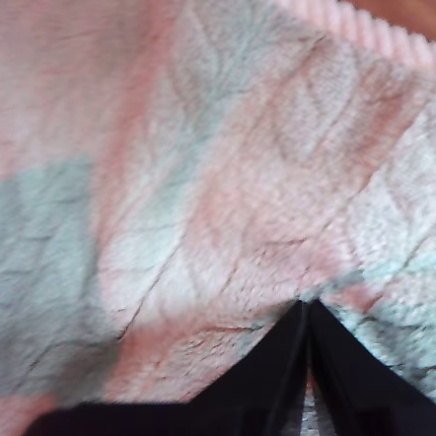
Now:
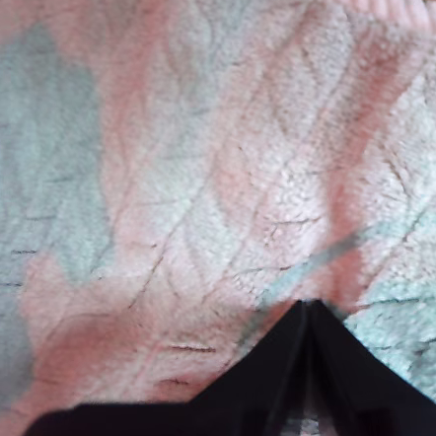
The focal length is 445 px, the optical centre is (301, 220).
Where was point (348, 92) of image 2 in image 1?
[350, 123]
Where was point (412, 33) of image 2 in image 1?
[417, 72]
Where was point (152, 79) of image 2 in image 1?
[159, 103]
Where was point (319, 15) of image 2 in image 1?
[326, 50]
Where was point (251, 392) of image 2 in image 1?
on the gripper
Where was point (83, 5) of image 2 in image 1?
[98, 29]
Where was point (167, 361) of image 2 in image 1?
[152, 387]
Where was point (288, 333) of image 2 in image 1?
on the gripper
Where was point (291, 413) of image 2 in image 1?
on the gripper
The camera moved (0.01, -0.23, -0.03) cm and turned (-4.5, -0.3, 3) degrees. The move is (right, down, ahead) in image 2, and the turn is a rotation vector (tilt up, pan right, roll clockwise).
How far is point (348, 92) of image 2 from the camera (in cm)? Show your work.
Same point in image 1: (350, 123)
Lens distortion: small
Without the rotation = (350, 123) rotated by (4.5, 0.3, -3) degrees = (347, 83)
Shift in y = 83 - 92 = -9 px, too small to triangulate
Estimated depth: about 12.7 cm
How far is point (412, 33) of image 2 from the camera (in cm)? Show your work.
Same point in image 1: (417, 72)
Lens distortion: small
Without the rotation = (417, 72) rotated by (4.5, 0.3, -3) degrees = (414, 26)
Shift in y = 26 - 33 = -7 px, too small to triangulate
Estimated depth: about 12.0 cm
